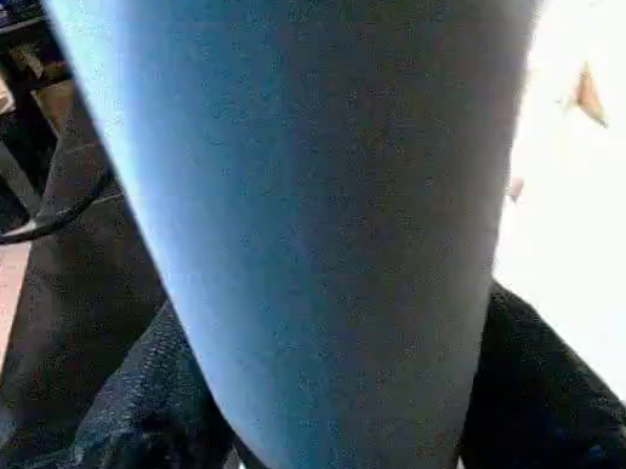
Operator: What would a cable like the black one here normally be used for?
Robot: A cable like that is normally used to carry power or data between devices.
Operator: Give me the range from the camera to the spot at pixel column 240, row 136.
Robot: About 4.1 centimetres.
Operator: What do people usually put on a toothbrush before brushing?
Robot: Toothpaste
Operator: Of the point seen at column 309, row 211 and the spot at pixel column 550, row 245, which is a longer way from the camera?
Robot: The spot at pixel column 550, row 245.
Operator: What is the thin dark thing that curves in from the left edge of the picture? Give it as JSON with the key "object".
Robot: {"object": "black cable"}
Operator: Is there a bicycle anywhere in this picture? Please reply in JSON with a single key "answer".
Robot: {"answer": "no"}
Operator: Estimate how far from the lens the spot at pixel column 282, row 153 is.
Robot: About 4.2 centimetres.
Operator: How far is the point seen at column 309, row 211 located from the spot at pixel column 282, row 153?
Robot: About 0.6 centimetres.
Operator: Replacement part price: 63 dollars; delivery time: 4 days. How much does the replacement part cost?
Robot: The replacement part costs 63 dollars.
